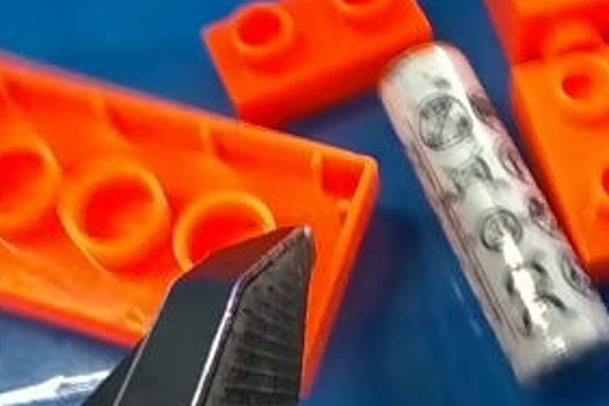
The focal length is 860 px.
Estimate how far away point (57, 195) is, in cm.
11.9
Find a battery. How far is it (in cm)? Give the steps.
Position in the image: (543, 309)
Opposite edges: (447, 235), (538, 190)
Span in pixels = √((538 − 447)² + (235 − 190)²) = 102 px
True span ≈ 1.4 cm
Depth = focal length × true span / span in pixels = 860 × 1.4 / 102 = 11.8 cm
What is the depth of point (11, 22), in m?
0.147
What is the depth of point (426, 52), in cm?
13.0
